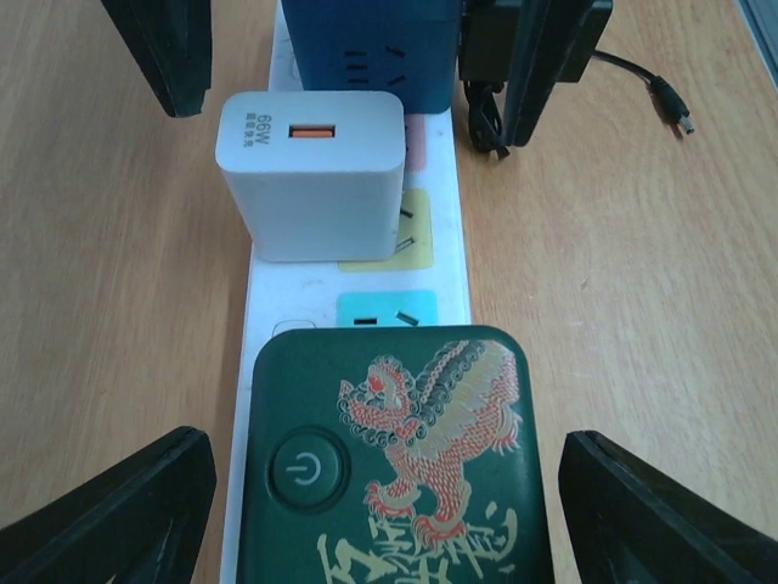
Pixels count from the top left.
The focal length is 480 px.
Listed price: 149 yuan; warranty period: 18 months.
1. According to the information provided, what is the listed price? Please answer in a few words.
149 yuan
2. Not the length, the width: how wide is the white charger seen at column 314, row 183? Give it in cm. Number only.
4.7
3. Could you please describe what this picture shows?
A white power strip lies on a wooden surface with a white charger, a blue adapter and a green block decorated with a mythical creature on it, while dark gripper fingers appear at the edges.
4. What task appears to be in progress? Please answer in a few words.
Handling adapters on a power strip
5. Tell me how far into the scene the white charger seen at column 314, row 183 sits, measured from the camera. Give it in cm. Number only.
12.7
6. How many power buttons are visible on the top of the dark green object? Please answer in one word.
One
7. Can you tell me which is farther away, the blue adapter seen at column 371, row 49 or the green cube adapter seen at column 389, row 475?
blue adapter
